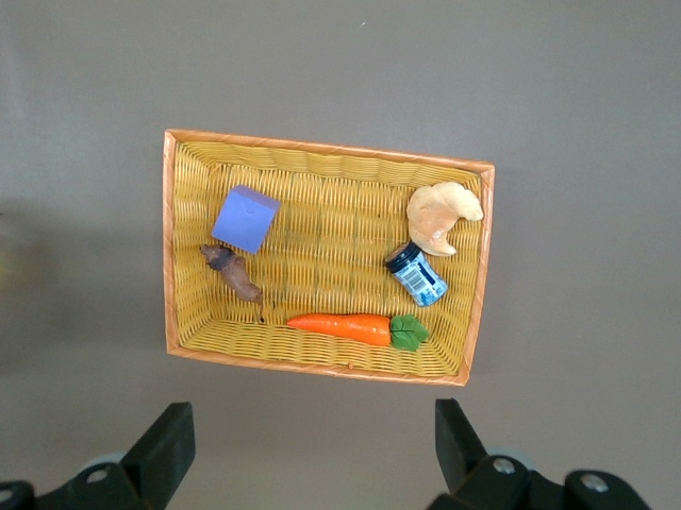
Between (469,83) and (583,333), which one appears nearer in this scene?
(469,83)

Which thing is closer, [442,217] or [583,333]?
[442,217]

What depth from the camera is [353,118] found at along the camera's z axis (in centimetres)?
53.6

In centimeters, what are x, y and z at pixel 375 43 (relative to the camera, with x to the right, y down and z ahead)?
(4.1, -27.2, 52.0)

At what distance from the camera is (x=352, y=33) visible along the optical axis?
0.518m

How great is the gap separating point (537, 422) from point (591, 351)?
13.0 cm

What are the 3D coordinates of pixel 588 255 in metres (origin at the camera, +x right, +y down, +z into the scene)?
(0.337, -0.002, 0.561)

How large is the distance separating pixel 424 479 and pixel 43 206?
67.2 centimetres

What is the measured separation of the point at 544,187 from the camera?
0.546m

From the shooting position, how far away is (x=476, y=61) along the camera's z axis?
522 mm

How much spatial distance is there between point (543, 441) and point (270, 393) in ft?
1.343

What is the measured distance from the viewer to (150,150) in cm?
54.5

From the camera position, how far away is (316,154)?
0.489 m

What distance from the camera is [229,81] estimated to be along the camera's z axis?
1.738 ft

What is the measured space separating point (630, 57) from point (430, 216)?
0.328 m

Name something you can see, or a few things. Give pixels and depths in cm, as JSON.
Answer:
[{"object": "yellow basket", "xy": [319, 146], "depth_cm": 47.9}]

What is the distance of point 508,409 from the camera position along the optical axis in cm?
59.9

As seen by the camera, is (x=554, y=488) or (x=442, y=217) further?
(x=442, y=217)
